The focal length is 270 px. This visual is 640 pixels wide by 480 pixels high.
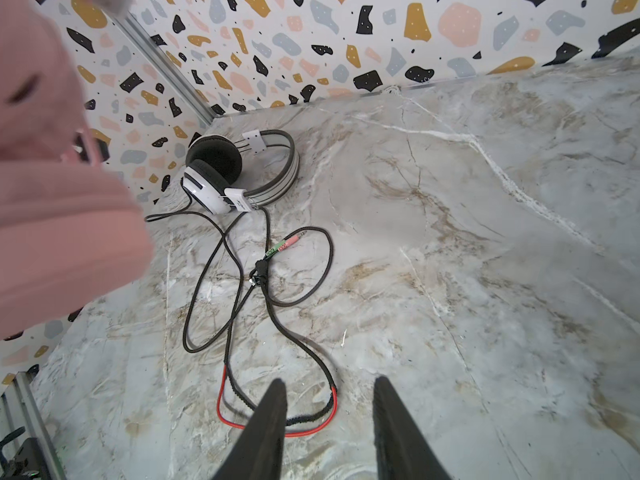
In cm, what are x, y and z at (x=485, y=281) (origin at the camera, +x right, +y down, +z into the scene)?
(16.4, 3.8, 26.1)

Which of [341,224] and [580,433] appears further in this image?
[341,224]

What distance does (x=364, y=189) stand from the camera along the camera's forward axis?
0.393m

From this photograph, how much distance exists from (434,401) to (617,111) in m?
0.346

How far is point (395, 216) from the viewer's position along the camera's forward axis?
1.133ft

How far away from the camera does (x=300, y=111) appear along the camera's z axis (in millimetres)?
589

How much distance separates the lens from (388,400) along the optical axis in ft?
0.259

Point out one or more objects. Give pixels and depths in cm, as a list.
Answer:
- white headset (218, 183): 46.0 cm

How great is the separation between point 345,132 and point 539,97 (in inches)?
10.89

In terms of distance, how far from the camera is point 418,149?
1.252ft

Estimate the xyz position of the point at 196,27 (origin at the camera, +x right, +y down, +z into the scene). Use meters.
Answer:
(-0.266, -0.432, 0.590)

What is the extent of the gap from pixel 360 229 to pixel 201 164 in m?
0.295

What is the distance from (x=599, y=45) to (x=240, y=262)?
0.568 metres

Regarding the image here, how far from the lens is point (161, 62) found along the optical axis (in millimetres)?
708

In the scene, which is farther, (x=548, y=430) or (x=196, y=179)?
(x=196, y=179)

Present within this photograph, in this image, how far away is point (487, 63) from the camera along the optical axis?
0.403 metres

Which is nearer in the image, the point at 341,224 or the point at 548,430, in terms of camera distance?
the point at 548,430

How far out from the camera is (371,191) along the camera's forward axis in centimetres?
38.5
